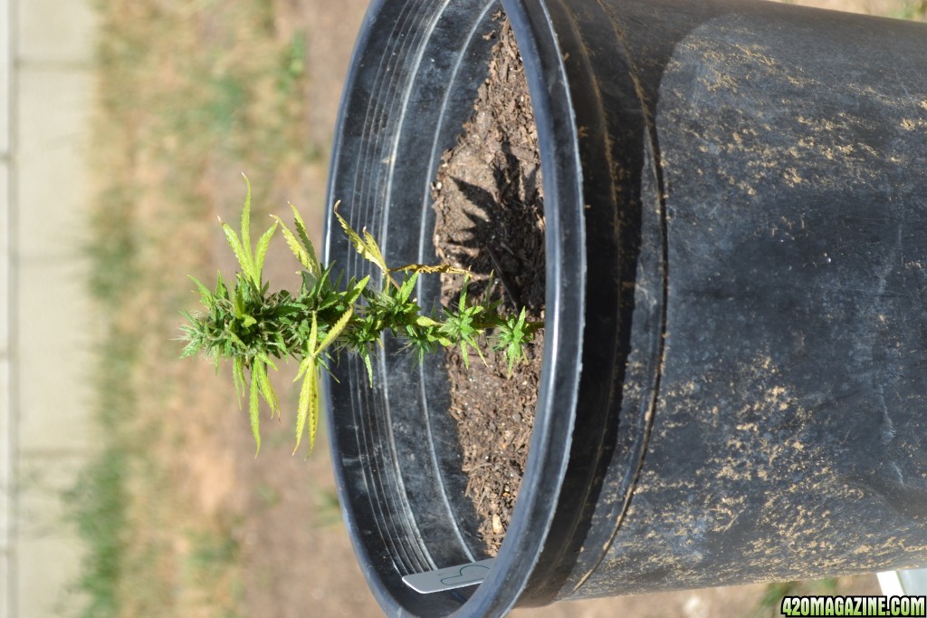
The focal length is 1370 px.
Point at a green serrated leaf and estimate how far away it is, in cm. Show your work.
Pixel: (246, 223)
Edge pixels: (243, 174), (253, 277)
Apparent span = sqrt((253 - 243)^2 + (277 - 174)^2) = 103 px
Actual span ≈ 4.8 cm
Distance = focal length * actual span / apparent span = 1370 * 4.8 / 103 = 63.8 cm
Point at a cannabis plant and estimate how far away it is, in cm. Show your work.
Pixel: (329, 319)
Edge pixels: (187, 319), (540, 322)
Apparent span = sqrt((540 - 187)^2 + (322 - 319)^2) = 353 px
Actual span ≈ 16.7 cm
Distance = focal length * actual span / apparent span = 1370 * 16.7 / 353 = 64.8 cm
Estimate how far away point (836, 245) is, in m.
0.62
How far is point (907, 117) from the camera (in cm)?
66.6
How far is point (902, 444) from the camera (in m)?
0.64
